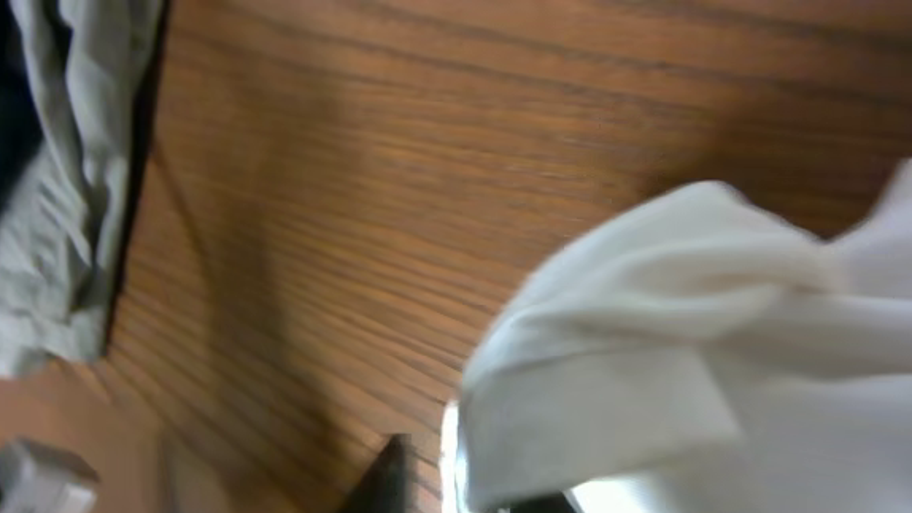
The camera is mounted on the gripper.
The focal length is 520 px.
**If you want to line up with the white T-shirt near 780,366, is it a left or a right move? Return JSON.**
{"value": "right"}

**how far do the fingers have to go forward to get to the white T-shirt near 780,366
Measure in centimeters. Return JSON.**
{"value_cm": 4}

